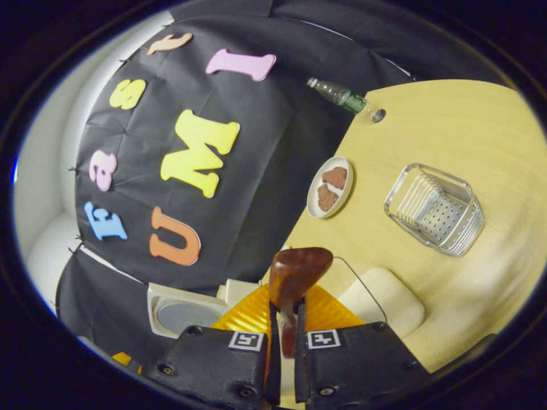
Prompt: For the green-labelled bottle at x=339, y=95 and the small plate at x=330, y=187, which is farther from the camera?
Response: The small plate

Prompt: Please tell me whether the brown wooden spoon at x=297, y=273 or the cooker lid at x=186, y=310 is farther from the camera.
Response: The cooker lid

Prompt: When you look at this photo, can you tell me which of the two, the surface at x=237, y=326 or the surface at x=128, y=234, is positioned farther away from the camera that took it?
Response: The surface at x=128, y=234

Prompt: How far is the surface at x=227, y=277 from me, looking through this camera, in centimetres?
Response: 87.2 cm

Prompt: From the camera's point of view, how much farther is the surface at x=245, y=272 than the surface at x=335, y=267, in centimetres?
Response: 49.3 cm

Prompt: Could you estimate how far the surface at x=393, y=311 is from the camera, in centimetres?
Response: 17.3 cm

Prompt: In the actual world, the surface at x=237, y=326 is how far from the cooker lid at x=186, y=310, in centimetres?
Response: 41.0 cm

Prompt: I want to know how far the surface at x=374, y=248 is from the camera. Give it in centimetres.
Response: 28.7 cm

